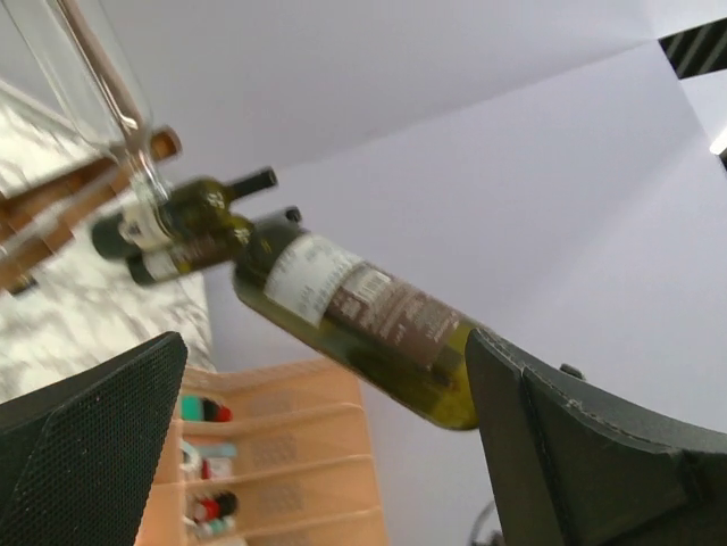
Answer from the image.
How far off is pixel (205, 275) from whoever took this picture?
=> Approximately 1.025 meters.
Where along the depth axis is pixel (481, 24), counting from the camera?
=> Approximately 0.762 meters.
Report the point-to-point distance between pixel (81, 116) and pixel (603, 269).
=> Approximately 0.763 meters.
